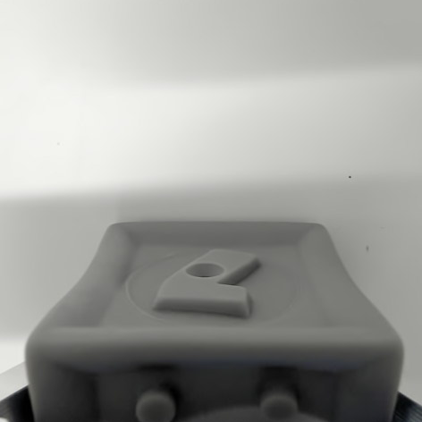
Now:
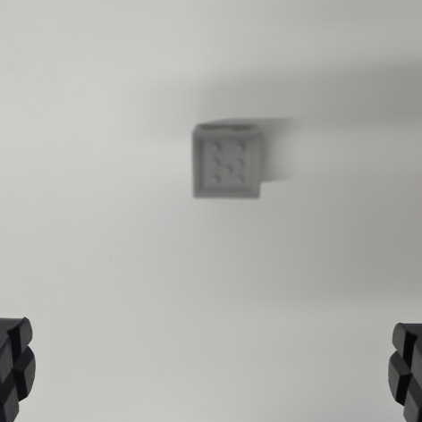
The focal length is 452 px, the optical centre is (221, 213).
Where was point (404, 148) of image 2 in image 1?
out of view
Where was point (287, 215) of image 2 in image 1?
out of view
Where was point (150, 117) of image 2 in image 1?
out of view
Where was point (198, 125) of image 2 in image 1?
[118, 225]
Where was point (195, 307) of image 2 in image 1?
out of view
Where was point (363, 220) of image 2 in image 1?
out of view
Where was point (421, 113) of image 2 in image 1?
out of view
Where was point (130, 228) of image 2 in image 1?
out of view
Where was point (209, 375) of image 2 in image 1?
out of view
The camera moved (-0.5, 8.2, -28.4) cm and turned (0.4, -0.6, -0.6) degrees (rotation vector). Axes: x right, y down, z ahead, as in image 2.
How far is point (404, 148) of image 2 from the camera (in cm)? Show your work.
In image 1: out of view, so can't triangulate
Depth: about 40.4 cm
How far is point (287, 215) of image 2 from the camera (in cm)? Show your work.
In image 1: out of view, so can't triangulate
Depth: about 42.4 cm
